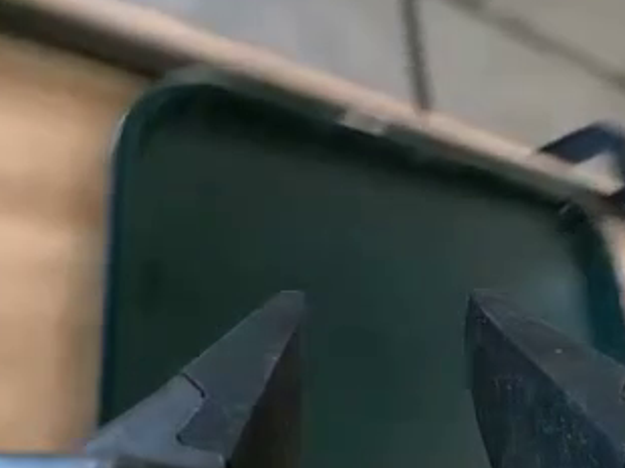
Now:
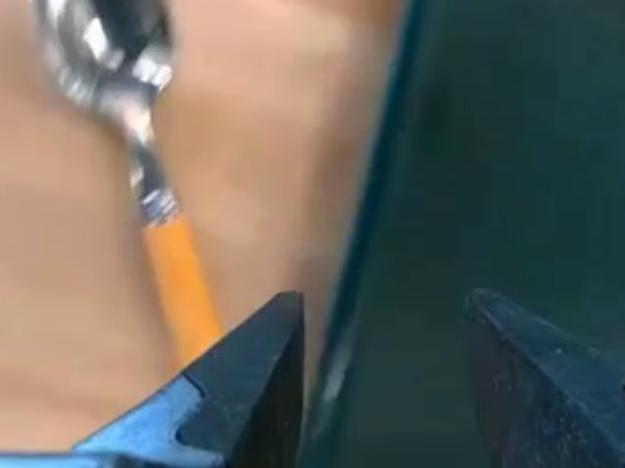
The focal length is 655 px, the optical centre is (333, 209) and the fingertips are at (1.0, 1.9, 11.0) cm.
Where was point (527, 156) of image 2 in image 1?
[233, 300]
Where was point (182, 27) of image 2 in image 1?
out of view
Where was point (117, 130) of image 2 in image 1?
out of view
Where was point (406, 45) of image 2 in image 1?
[113, 232]
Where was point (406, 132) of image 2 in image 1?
[128, 302]
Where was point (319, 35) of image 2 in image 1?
[46, 248]
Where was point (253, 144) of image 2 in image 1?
[1, 344]
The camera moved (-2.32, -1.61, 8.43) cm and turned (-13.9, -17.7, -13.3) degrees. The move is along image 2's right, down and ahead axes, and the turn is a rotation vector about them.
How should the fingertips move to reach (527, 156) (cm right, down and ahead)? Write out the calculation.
Same point in image 1: (233, 300)
Lens distortion: small
Without the rotation = (233, 300) rotated by (13.9, 17.7, 13.3) degrees = (437, 139)
Parallax in x = 437 − 527 = -90 px
Pixels from centre = 437 − 333 = 104 px
Depth = (focal length × move right − pixels from centre × move ahead) / parallax = (655 × (-2.32) − 104 × 8.43) / (-90) = (-1519.6 − 876.72) / (-90) = -2396.32 / (-90) = 26.6 cm
Right of the camera = (x − centre x) × depth / focal length = (527 − 333) × 26.6 / 655 = 7.9 cm
Down from the camera = (y − centre y) × depth / focal length = (156 − 209) × 26.6 / 655 = -2.2 cm
Offset = (right, down, depth) − fingertips = (7.9, -2.2, 26.6) − (1.0, 1.9, 11.0) = (6.9, -4.1, 15.6) cm
Would closing now pinch that exact spot? no
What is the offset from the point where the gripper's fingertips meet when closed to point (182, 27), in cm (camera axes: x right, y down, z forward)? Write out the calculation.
Same point in image 1: out of view, so can't triangulate
Depth by eye ≈ 21.8 cm
Right of the camera = (x − centre x) × depth / focal length = (182 − 333) × 21.8 / 655 = -5.0 cm
Down from the camera = (y − centre y) × depth / focal length = (27 − 209) × 21.8 / 655 = -6.1 cm
Offset = (right, down, depth) − fingertips = (-5.0, -6.1, 21.8) − (1.0, 1.9, 11.0) = (-6.0, -8.0, 10.8) cm
Would closing now pinch that exact spot? no
